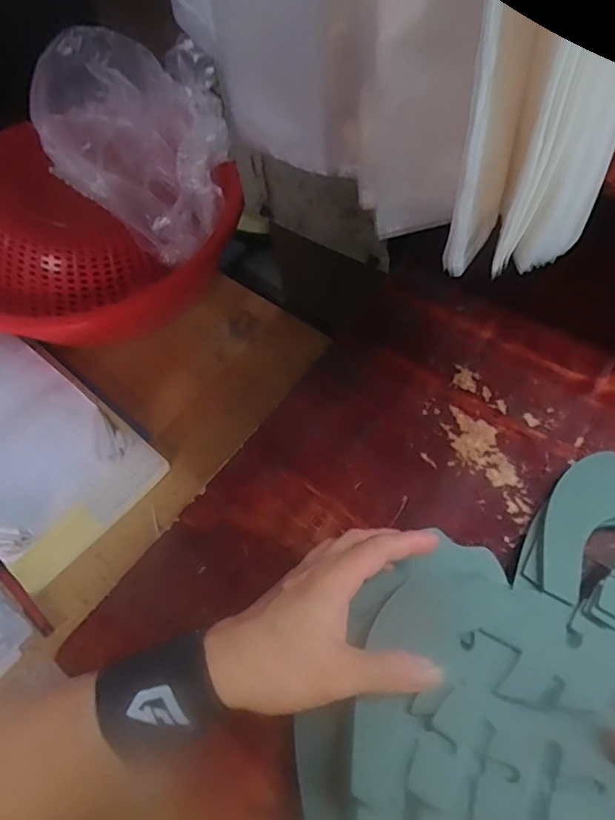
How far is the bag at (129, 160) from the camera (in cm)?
64.4
